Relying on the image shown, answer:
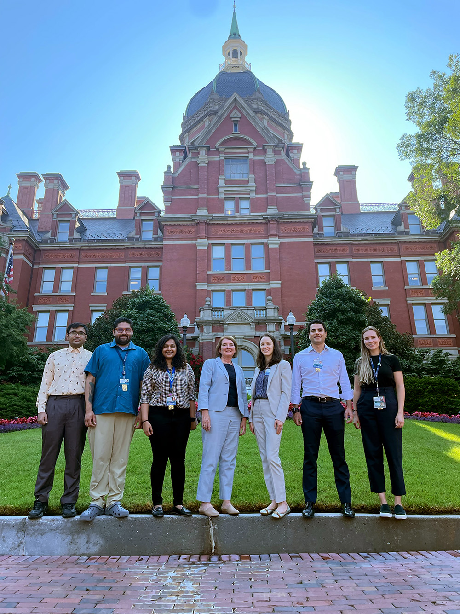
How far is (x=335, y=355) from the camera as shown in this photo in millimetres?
5949

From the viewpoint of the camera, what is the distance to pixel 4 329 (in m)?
18.4

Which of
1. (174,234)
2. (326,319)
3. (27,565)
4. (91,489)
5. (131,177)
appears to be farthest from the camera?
(131,177)

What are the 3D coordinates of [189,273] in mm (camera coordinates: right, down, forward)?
(-2648, -2225, 27375)

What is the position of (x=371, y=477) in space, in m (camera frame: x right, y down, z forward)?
(1.87, 2.25, 5.48)

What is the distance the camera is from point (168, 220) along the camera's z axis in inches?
1105

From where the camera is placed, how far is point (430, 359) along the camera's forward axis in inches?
995

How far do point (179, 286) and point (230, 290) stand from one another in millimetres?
3351

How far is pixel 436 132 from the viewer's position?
18.3 metres

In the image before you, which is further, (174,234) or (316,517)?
(174,234)

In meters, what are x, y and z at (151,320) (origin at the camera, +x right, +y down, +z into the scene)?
(-4.34, 0.75, 22.88)

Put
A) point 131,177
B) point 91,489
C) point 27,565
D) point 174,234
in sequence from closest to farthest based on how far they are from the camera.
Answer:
point 27,565 → point 91,489 → point 174,234 → point 131,177

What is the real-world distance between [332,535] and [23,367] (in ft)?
69.6

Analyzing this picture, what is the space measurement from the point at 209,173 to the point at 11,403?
20.2 m

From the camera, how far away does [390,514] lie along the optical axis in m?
5.06

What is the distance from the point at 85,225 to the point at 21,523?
106ft

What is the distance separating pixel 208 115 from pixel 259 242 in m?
14.0

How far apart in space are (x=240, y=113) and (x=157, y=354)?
1139 inches

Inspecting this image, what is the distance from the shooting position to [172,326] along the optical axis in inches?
931

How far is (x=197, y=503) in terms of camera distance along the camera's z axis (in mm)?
5602

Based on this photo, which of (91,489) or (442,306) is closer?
(91,489)

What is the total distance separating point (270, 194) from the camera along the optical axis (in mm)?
28406

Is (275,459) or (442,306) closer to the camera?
(275,459)
